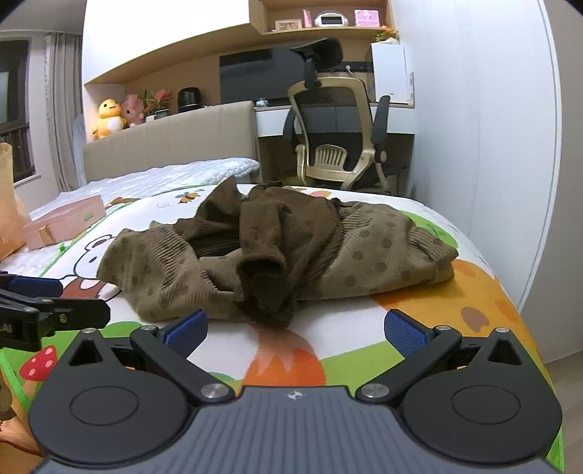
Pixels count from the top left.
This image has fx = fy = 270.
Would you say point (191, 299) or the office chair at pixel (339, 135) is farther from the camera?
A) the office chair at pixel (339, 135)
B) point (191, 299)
A
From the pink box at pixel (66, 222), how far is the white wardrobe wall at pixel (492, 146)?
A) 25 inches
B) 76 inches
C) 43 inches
C
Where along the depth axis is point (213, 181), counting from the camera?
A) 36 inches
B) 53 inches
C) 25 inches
A
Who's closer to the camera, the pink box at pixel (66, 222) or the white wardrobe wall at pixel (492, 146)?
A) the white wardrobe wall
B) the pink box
B
